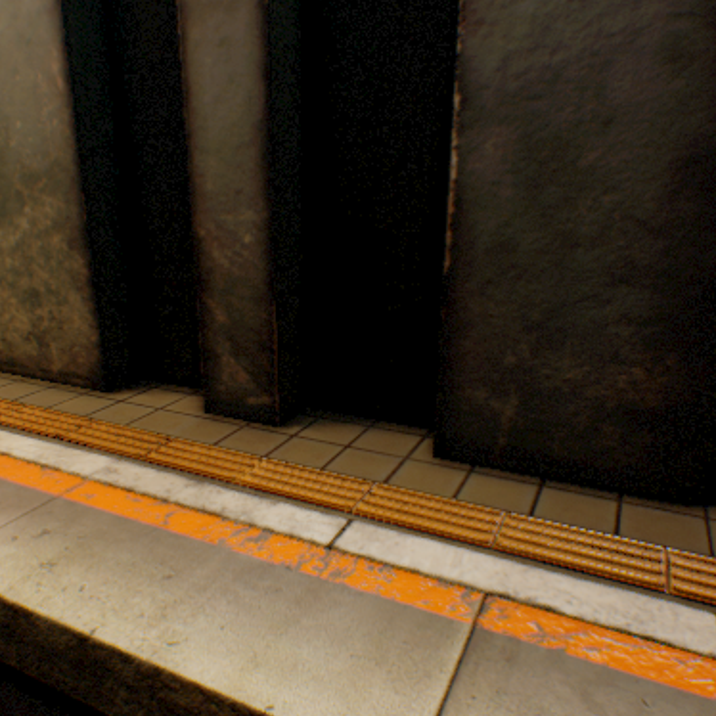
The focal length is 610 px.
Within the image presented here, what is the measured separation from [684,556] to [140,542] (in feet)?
7.18

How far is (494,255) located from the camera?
9.73 feet

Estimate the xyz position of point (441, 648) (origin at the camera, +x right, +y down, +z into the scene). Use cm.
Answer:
(26, 94, 197)

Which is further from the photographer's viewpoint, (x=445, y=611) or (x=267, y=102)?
(x=267, y=102)

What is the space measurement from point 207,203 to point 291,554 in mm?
2090

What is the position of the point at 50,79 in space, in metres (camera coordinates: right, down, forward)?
(-1.94, -1.74, 3.78)

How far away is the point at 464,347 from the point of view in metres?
3.13

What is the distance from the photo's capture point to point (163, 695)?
1.87 m

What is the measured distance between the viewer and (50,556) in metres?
2.37

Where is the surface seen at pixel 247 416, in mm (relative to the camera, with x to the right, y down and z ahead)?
(-701, 376, 3785)

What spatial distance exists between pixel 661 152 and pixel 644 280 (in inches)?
20.2

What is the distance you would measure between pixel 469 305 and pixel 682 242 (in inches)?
35.8

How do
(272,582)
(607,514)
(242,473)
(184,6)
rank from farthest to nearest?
(184,6), (242,473), (607,514), (272,582)

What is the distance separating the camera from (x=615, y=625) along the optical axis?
2099mm

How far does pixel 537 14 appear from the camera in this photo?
267 cm

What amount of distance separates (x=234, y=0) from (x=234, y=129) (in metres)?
0.60

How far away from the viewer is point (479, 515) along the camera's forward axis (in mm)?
2720

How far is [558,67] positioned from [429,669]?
2.39 metres

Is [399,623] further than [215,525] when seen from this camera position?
No

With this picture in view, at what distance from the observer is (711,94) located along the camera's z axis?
2.51 m

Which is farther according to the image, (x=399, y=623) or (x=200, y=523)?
(x=200, y=523)

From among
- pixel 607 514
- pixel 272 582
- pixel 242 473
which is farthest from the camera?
pixel 242 473

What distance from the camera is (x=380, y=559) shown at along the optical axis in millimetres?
2414
